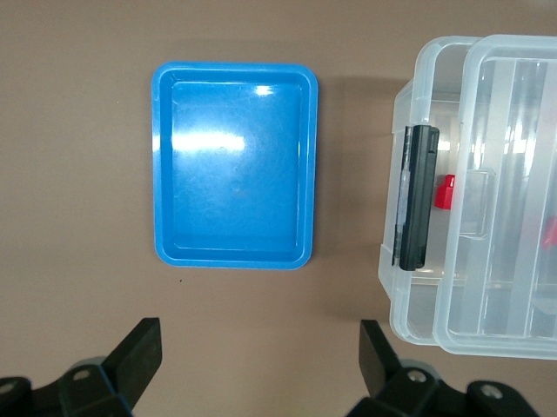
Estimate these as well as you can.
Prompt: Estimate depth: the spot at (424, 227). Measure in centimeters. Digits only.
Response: 41.6

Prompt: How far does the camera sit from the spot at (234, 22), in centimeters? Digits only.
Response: 54.3

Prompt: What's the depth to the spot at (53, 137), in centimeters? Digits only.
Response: 56.9

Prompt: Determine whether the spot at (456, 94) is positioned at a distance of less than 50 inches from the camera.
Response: yes

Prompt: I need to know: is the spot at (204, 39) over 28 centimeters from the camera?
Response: yes

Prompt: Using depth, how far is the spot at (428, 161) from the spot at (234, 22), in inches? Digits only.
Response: 15.0

